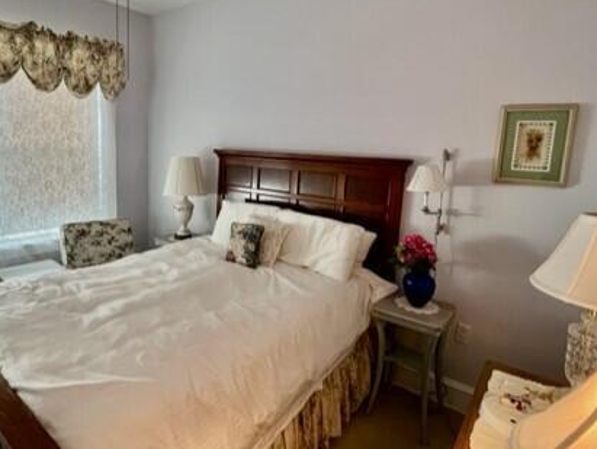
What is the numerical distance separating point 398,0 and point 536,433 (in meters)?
2.54

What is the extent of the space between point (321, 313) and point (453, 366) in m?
1.10

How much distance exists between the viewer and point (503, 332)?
242cm

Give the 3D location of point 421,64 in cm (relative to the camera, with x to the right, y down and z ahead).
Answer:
(74, -99, 243)

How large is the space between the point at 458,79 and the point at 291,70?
3.92ft

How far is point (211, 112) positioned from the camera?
3.46m

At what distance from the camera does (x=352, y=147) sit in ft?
9.04

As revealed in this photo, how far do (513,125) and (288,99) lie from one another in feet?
4.98

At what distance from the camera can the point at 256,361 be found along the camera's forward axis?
1579mm

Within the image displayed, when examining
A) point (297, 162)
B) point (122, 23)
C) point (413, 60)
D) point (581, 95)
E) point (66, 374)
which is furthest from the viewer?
point (122, 23)

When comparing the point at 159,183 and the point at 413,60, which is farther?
the point at 159,183

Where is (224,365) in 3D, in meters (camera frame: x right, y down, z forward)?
(-0.29, 0.52, 1.48)

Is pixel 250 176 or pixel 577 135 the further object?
pixel 250 176

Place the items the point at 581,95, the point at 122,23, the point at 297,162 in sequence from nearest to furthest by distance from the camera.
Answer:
the point at 581,95, the point at 297,162, the point at 122,23

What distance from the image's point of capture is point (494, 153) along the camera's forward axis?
90.3 inches

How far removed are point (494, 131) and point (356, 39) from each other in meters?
1.07

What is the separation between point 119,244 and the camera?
131 inches

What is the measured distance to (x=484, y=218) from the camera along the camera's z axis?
2.38 metres

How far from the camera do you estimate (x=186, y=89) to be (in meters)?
3.59

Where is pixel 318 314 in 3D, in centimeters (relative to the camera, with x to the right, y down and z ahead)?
(9, 44, 201)

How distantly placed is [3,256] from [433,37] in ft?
11.7

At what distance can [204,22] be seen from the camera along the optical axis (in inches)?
132

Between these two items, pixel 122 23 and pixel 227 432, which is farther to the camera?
pixel 122 23
